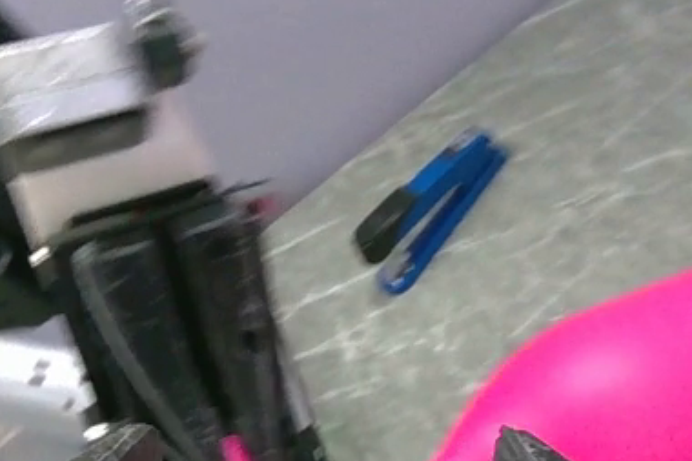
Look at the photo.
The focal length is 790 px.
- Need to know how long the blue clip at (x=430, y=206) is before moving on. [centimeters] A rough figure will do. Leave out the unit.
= 14
